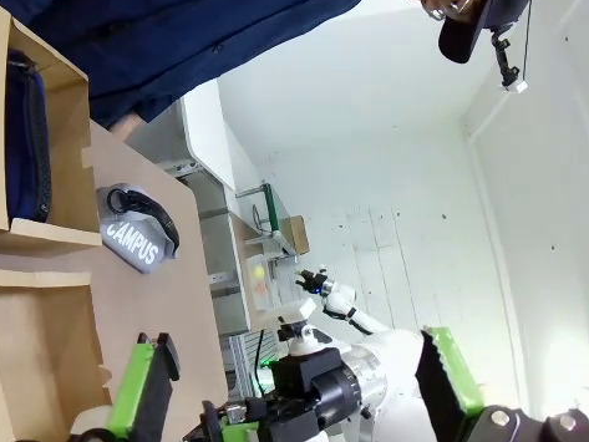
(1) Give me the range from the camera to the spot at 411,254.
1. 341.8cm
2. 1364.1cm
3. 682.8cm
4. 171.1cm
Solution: 1. 341.8cm
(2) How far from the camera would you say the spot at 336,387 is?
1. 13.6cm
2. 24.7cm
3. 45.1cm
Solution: 3. 45.1cm
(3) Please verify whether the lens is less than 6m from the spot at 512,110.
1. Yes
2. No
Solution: 1. Yes
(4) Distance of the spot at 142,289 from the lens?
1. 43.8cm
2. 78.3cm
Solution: 2. 78.3cm
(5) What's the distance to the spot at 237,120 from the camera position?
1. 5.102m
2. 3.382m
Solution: 2. 3.382m
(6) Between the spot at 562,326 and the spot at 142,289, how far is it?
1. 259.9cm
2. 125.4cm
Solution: 1. 259.9cm
